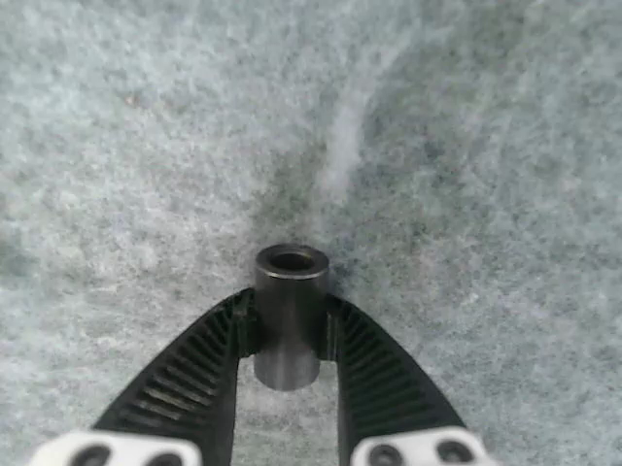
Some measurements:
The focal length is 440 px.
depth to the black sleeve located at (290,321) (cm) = 10.9
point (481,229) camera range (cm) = 11.8
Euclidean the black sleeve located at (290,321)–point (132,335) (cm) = 5.5
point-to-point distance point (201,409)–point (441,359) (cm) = 7.7
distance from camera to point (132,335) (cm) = 13.3
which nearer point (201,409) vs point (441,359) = point (201,409)
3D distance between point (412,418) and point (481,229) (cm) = 5.6
